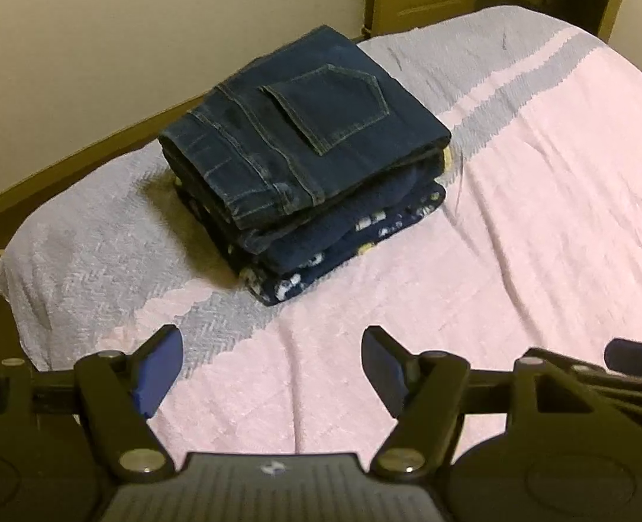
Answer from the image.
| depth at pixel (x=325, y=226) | 47.6 cm |
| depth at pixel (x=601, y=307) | 54.7 cm |
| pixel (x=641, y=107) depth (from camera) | 81.2 cm |
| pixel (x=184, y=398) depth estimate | 40.9 cm |
